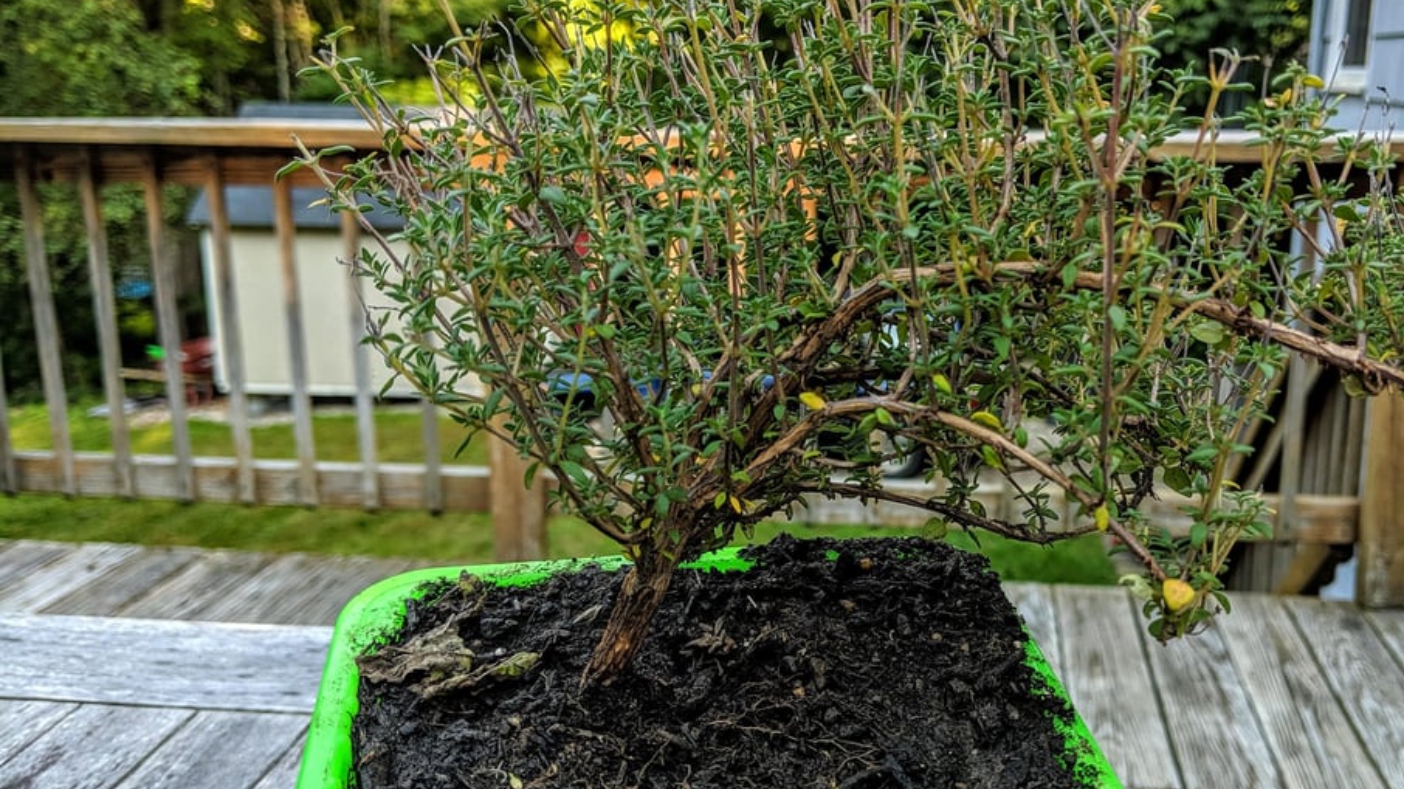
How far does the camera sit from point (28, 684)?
128.2 in
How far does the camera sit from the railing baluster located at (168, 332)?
166.8 in
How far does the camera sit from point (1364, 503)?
162.1 in
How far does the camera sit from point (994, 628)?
87.2 in
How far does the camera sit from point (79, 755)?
119.0 in
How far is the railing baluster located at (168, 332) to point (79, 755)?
58.7 in
